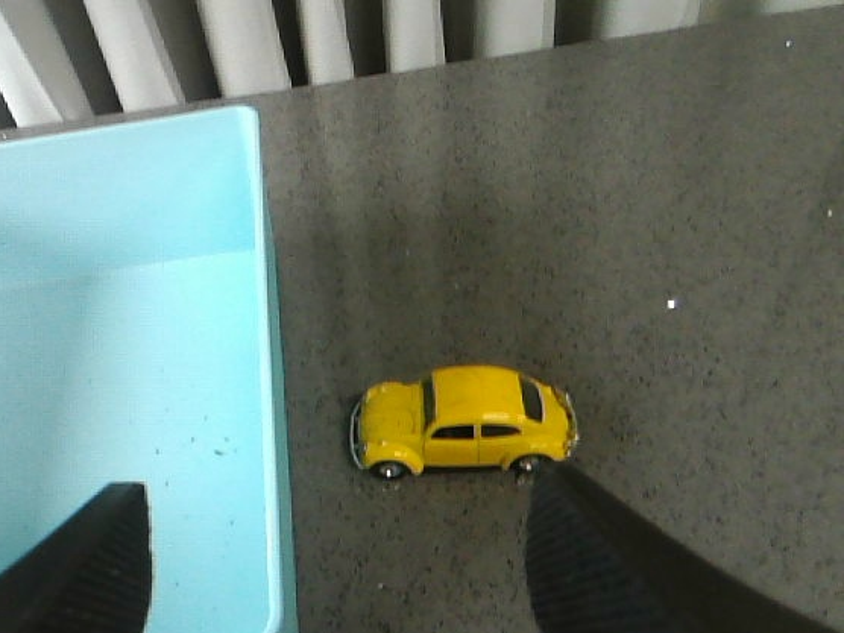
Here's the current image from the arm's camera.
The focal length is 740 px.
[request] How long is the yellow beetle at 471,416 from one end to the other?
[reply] About 11.3 cm.
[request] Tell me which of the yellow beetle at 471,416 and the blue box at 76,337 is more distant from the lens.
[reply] That would be the blue box.
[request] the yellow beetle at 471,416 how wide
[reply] Close to 5.0 cm.
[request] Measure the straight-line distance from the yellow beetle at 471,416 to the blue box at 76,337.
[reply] Roughly 26.1 cm in a straight line.
